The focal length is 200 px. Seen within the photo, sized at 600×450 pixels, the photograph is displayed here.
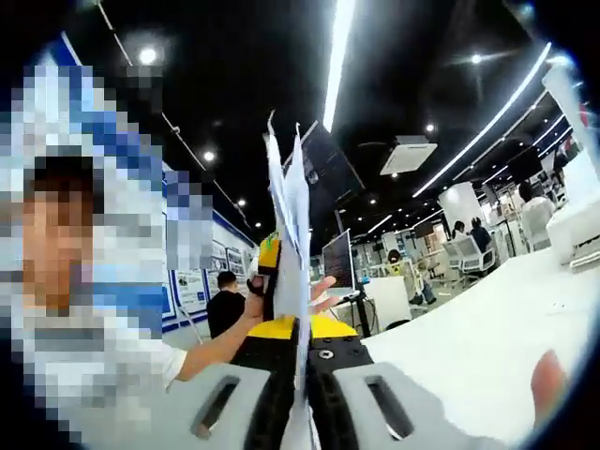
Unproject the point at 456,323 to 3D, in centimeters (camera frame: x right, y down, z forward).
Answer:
(41.9, 26.0, 36.2)

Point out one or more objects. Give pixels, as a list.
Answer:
- white tabletop (469, 347)

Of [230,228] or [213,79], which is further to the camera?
[230,228]

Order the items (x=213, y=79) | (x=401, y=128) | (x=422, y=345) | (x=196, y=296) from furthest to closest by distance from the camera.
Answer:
1. (x=401, y=128)
2. (x=196, y=296)
3. (x=213, y=79)
4. (x=422, y=345)

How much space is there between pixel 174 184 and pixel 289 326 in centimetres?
263.4

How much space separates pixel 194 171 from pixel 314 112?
1.954 m

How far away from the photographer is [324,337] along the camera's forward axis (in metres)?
0.082

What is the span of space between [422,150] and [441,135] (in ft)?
2.343

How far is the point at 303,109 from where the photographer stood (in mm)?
2135

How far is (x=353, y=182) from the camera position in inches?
28.37

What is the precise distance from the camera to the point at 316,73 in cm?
165.2

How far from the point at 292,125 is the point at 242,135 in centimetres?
67.9

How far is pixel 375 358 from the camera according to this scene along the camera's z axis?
1.241 feet

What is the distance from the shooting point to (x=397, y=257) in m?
2.471

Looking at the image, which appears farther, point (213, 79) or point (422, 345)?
point (213, 79)

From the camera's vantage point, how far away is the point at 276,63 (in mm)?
1458

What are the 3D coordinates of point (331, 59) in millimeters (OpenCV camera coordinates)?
(260, -1453, 1223)

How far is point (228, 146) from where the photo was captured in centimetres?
247.7
